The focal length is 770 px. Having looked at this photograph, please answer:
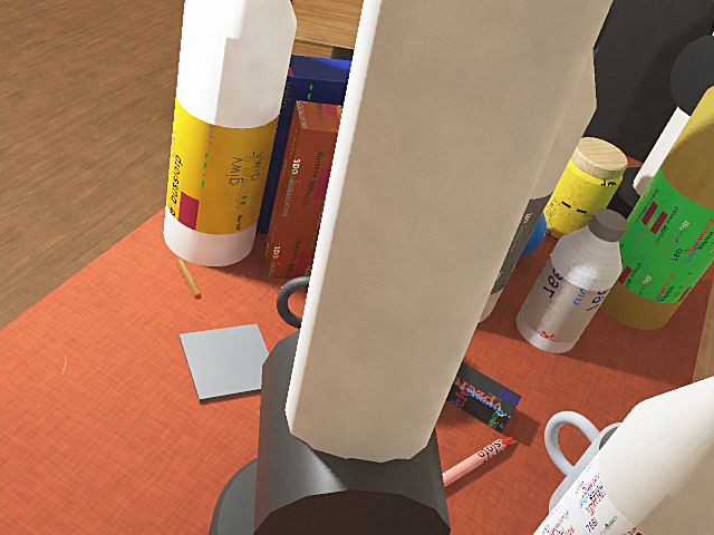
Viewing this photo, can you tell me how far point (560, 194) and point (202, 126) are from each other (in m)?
0.419

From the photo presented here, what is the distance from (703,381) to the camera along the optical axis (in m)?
0.413

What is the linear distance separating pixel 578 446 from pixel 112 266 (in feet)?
1.439

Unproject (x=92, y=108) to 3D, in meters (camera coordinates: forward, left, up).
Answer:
(2.063, 0.723, 0.434)

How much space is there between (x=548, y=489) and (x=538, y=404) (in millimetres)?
88

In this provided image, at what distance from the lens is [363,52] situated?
267mm

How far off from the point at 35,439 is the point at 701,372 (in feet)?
5.552

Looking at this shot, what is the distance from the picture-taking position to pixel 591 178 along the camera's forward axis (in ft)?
2.697

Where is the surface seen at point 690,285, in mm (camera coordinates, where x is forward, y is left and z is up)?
(767, -326, -18)

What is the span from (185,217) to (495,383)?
30.9 cm

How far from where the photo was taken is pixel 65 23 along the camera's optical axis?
235.8 cm

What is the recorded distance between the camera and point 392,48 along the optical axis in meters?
0.250

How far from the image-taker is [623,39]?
3.869ft

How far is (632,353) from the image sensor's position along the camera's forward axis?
0.769 metres

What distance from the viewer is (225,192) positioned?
2.163 ft

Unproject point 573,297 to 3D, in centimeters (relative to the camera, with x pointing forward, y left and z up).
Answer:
(69.5, -19.3, -2.6)

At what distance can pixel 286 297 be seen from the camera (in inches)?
24.94
